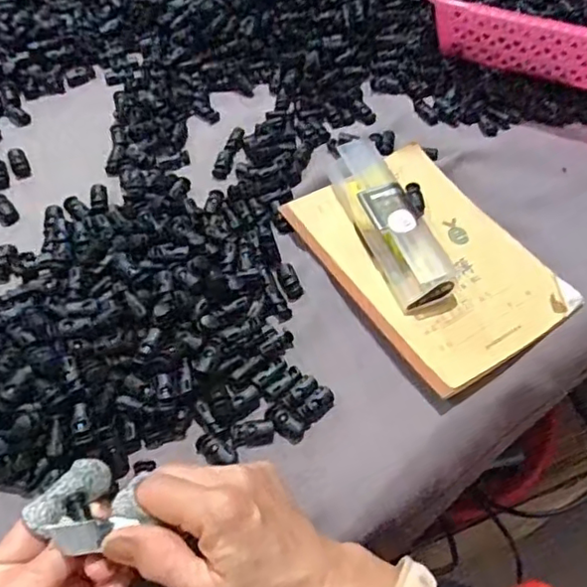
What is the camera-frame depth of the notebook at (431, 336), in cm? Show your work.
Opposite edges: (325, 186), (489, 375)
Real size across the view ≈ 19.8 cm
Apparent size = √((489 − 325)² + (375 − 186)²) = 250 px
Focal length ≈ 600 px
Depth = focal length × real size / apparent size = 600 × 19.8 / 250 = 47.5 cm
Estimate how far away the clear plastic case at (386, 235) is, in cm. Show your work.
Opposite edges: (340, 144), (435, 302)
Real size across the view ≈ 14.6 cm
Apparent size = √((435 − 340)² + (302 − 144)²) = 184 px
Depth = focal length × real size / apparent size = 600 × 14.6 / 184 = 47.6 cm
